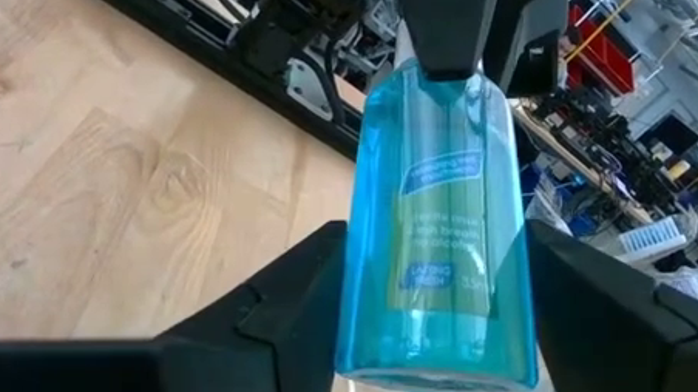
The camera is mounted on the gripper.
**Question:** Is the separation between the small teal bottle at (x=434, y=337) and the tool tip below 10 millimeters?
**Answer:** No.

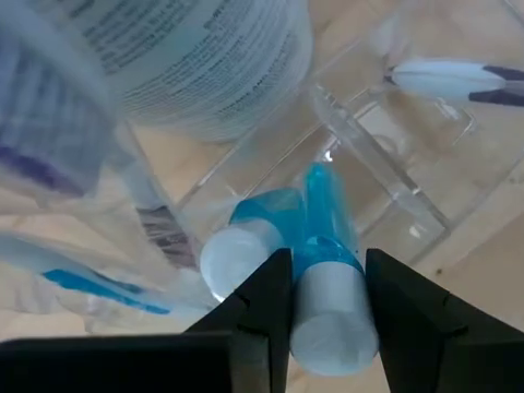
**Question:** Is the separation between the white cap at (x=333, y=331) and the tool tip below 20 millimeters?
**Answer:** No.

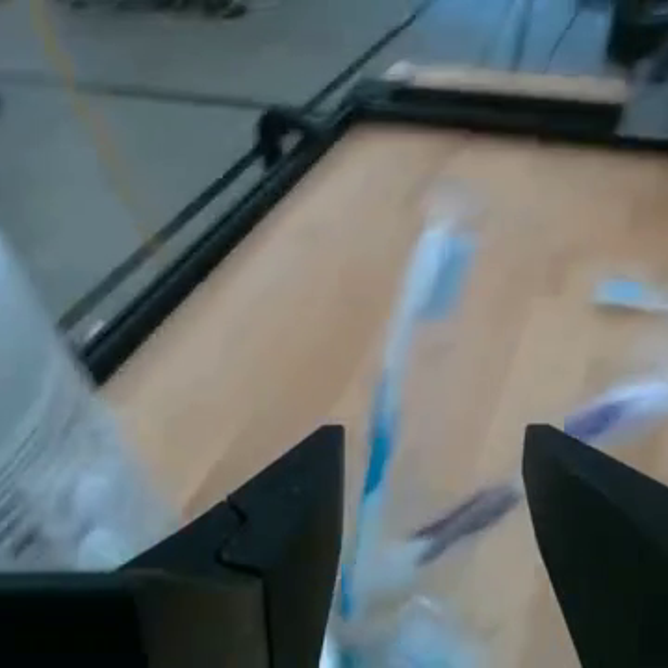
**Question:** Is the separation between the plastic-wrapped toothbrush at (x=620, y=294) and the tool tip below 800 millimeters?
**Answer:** Yes.

